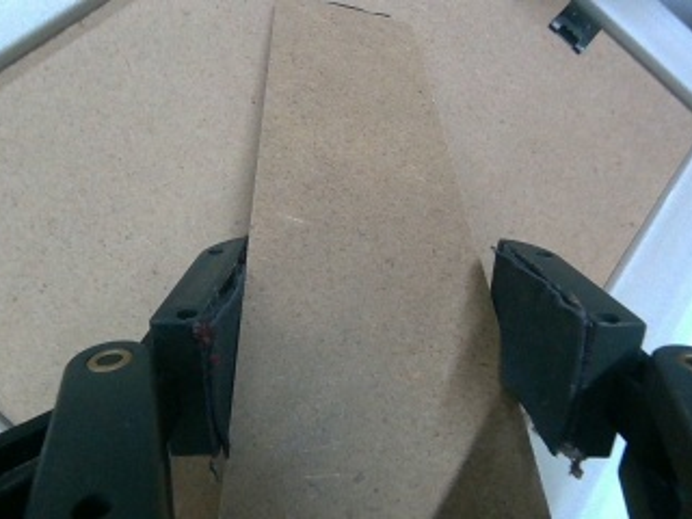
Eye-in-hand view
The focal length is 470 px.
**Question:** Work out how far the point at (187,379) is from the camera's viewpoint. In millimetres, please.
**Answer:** 69 millimetres.

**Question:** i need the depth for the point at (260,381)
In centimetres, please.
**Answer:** 8.1 centimetres.

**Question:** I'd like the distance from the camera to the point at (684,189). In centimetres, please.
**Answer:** 18.8 centimetres.

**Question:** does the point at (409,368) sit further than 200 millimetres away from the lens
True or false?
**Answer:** False.

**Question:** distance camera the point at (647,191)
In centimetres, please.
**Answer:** 18.8 centimetres.

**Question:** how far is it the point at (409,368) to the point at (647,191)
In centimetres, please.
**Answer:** 15.6 centimetres.

